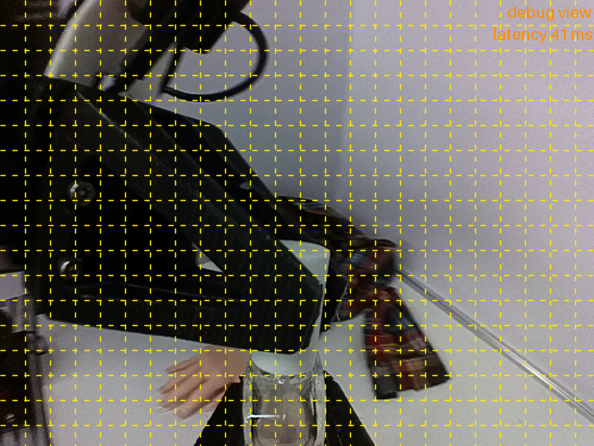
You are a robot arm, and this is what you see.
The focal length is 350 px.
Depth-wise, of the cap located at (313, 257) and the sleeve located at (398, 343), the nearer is the cap.
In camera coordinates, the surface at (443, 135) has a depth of 0.595 m.
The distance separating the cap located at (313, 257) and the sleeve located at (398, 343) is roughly 0.543 m.
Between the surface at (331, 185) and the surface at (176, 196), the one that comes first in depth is the surface at (176, 196).
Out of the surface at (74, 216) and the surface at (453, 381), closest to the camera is the surface at (74, 216).
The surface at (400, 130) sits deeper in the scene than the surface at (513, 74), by 0.231 m.
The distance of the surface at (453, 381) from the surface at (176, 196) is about 0.566 m.
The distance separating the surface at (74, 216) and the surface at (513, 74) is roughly 0.599 m.
